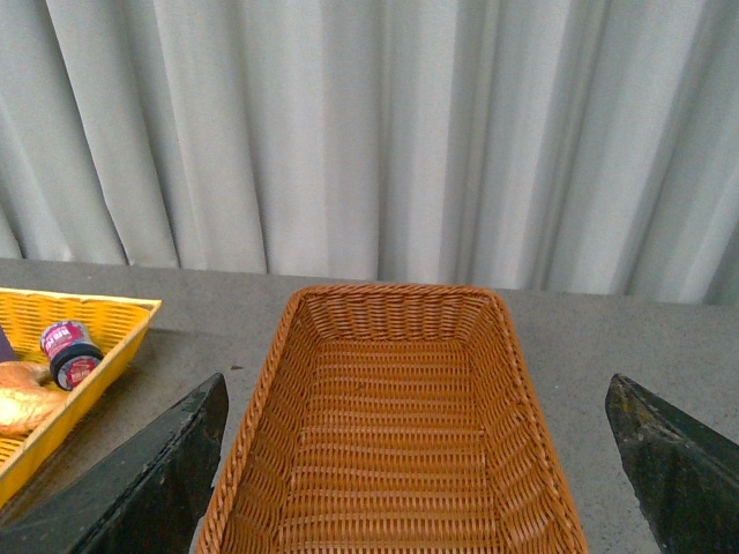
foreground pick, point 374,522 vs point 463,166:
point 374,522
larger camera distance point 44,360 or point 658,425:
point 44,360
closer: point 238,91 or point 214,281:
point 238,91
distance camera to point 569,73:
53.6 cm
